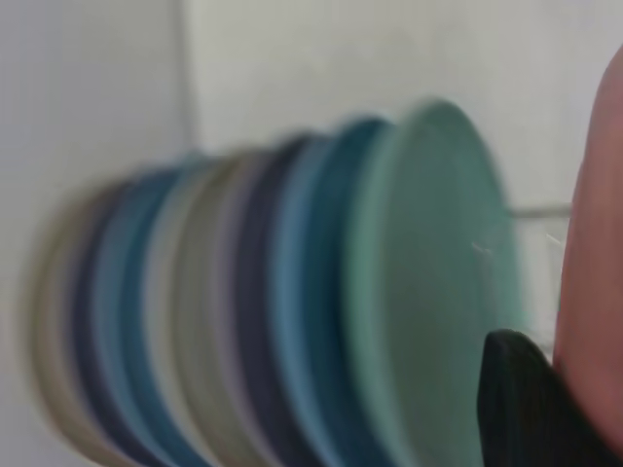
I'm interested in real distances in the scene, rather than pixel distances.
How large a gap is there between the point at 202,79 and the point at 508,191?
331mm

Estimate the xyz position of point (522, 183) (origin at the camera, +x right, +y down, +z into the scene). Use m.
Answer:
(0.139, -0.039, 0.409)

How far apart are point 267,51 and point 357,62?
10.1 cm

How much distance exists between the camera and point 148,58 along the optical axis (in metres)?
0.58

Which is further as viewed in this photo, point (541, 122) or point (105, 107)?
point (105, 107)

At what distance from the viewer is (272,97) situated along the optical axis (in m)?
0.54

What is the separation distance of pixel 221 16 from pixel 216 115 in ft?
0.31

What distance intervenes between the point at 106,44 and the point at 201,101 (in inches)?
3.87

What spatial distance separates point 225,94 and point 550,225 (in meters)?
0.33

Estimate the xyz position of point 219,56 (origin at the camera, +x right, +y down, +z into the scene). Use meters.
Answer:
(-0.096, -0.179, 0.582)

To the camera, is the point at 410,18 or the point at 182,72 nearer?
the point at 410,18

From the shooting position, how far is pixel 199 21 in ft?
1.96

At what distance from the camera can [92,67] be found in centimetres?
53.1

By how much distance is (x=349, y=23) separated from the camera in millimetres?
493

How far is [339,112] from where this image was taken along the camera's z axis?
500 mm

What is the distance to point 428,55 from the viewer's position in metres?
0.45

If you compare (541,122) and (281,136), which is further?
(281,136)

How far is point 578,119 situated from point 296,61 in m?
0.25

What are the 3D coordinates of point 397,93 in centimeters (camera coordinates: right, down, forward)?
(6.2, -11.5, 46.8)

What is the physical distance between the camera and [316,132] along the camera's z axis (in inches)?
20.23

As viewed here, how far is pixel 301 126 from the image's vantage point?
0.52 m
